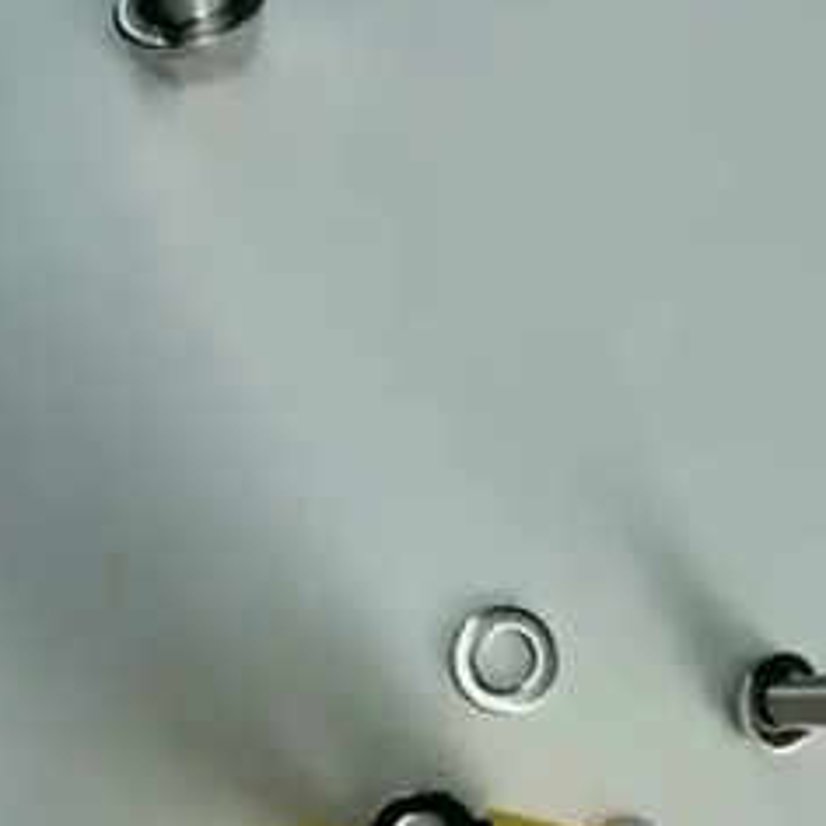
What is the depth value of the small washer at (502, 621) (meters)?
Its depth is about 0.13 m.

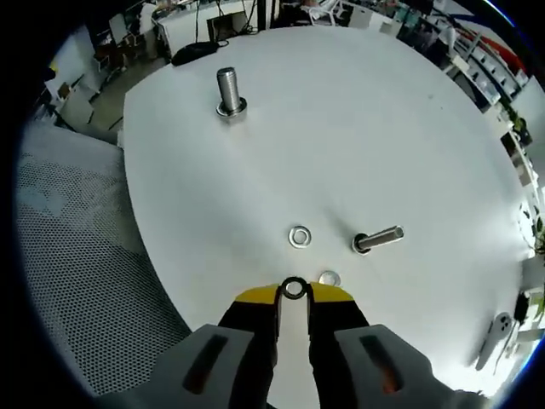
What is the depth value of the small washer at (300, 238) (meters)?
Its depth is about 0.15 m.

